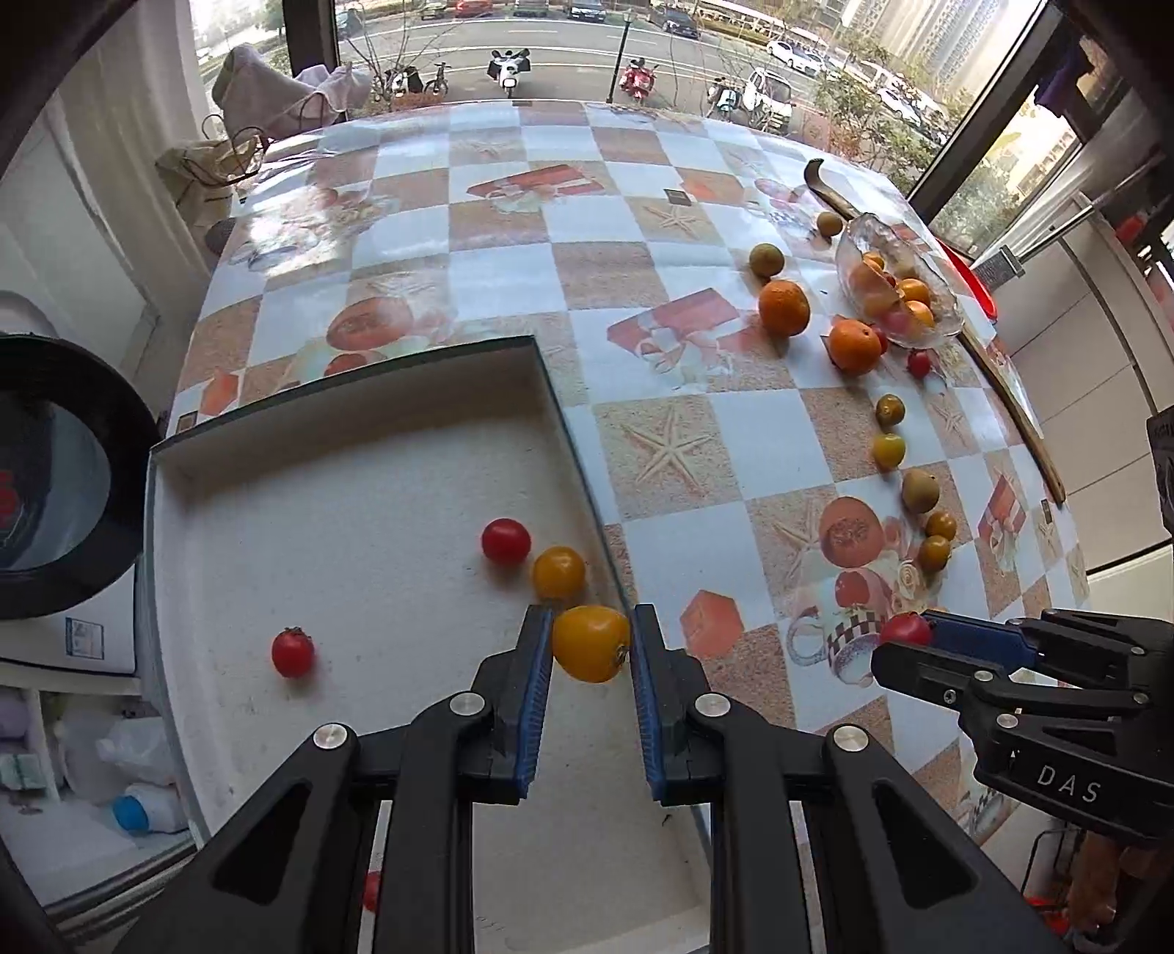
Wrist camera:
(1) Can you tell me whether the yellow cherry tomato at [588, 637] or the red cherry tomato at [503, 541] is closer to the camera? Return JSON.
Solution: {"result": "yellow cherry tomato"}
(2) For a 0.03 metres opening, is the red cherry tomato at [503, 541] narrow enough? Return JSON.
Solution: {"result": true}
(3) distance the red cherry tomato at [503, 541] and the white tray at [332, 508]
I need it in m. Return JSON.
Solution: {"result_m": 0.086}
